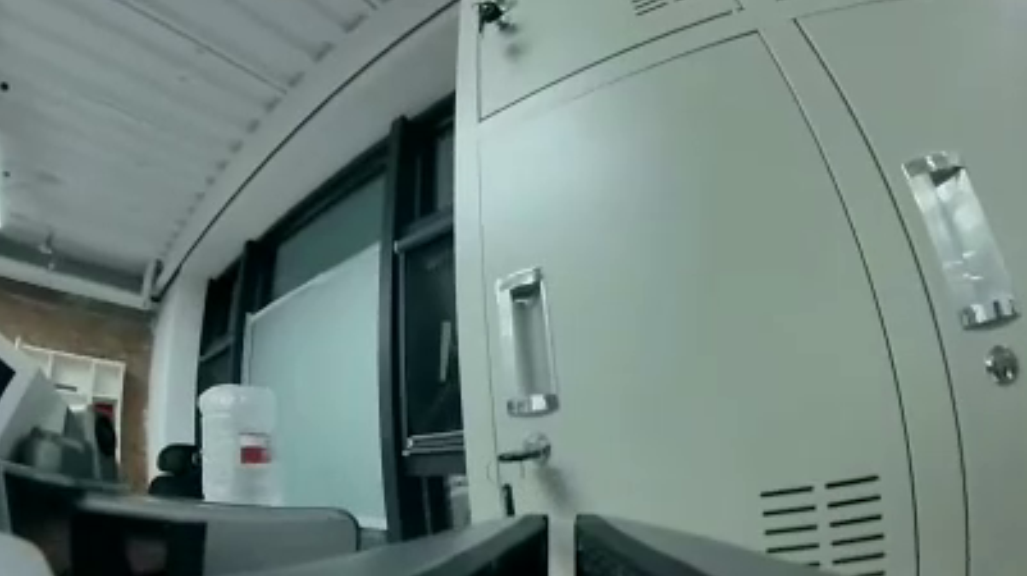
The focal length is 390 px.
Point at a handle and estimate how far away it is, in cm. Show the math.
Position in the image: (521, 295)
Edges: (521, 273), (532, 415)
Apparent span = √((532 - 521)² + (415 - 273)²) = 142 px
Real span ≈ 10.5 cm
Distance = focal length × real span / apparent span = 390 × 10.5 / 142 = 28.8 cm
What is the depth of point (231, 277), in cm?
268.3
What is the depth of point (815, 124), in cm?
20.9
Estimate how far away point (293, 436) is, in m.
1.783
